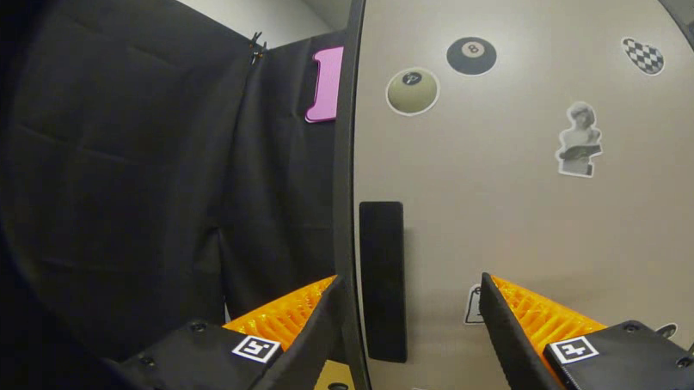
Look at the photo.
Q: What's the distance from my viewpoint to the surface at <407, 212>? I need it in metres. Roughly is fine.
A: Depth: 0.21 metres.
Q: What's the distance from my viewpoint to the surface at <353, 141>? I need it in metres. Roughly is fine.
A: Depth: 0.24 metres.
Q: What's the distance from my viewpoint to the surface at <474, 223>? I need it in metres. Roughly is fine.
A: Depth: 0.18 metres.
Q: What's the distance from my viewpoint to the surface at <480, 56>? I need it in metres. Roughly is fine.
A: Depth: 0.18 metres.
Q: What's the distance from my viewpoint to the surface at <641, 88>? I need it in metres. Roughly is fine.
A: Depth: 0.11 metres.
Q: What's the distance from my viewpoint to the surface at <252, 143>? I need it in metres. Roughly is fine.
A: Depth: 0.95 metres.
